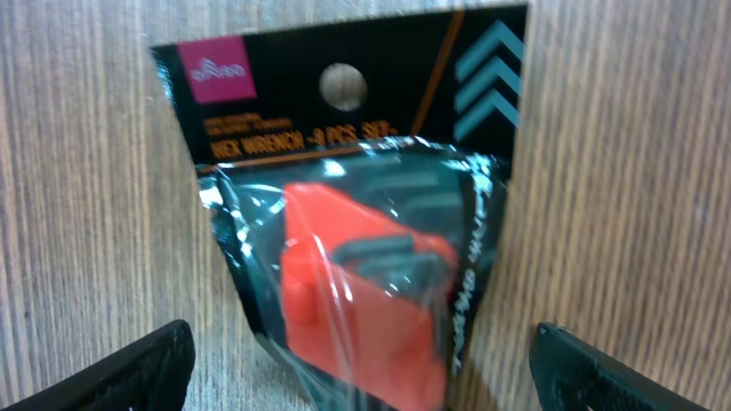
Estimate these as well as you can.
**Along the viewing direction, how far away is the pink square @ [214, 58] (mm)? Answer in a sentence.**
The pink square @ [214, 58] is at a depth of 82 mm.

